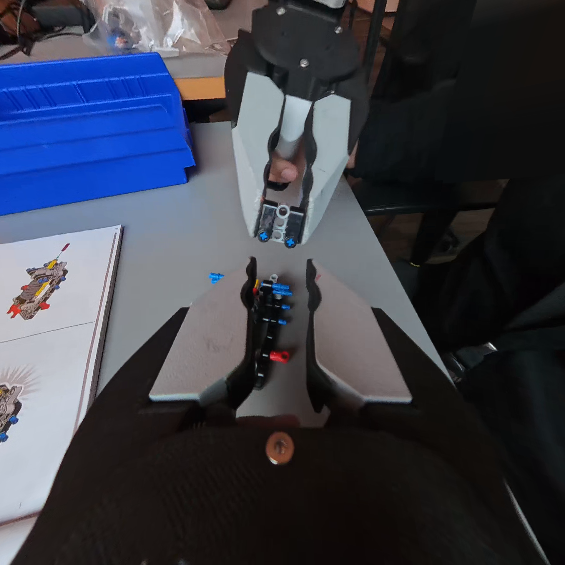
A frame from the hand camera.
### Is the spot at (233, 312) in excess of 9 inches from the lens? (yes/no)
no

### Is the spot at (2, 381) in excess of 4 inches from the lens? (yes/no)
yes

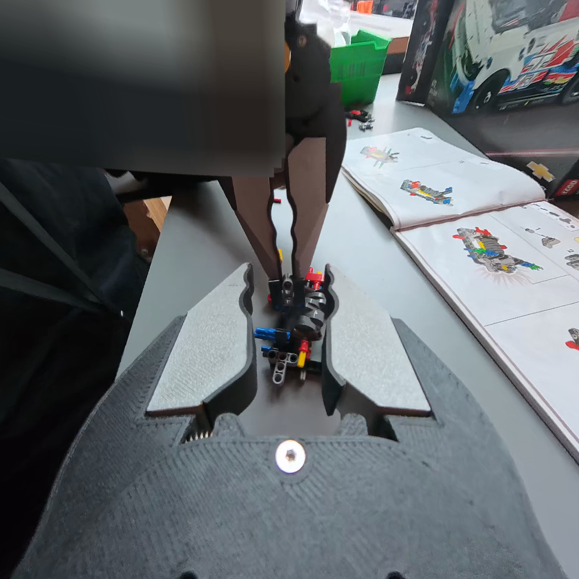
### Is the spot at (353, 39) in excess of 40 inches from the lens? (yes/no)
no

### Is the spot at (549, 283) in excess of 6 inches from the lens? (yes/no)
yes

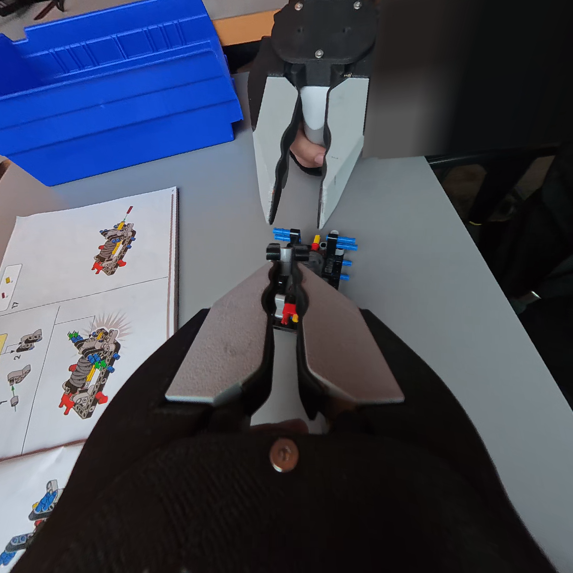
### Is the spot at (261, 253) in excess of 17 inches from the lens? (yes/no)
no

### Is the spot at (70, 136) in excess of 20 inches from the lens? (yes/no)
no

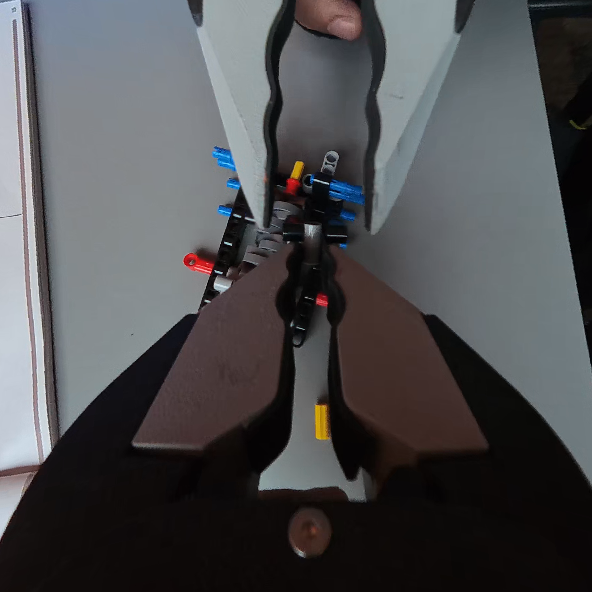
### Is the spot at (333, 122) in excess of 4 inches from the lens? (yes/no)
yes

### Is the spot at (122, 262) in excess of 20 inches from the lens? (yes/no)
no

